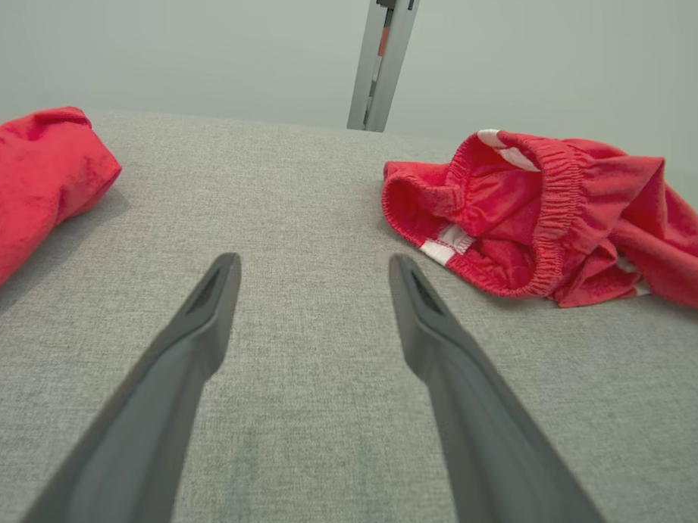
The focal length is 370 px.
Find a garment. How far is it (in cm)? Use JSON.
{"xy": [546, 220], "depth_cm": 19.9}
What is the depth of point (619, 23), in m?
0.642
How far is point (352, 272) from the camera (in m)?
0.228
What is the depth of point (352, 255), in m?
0.240
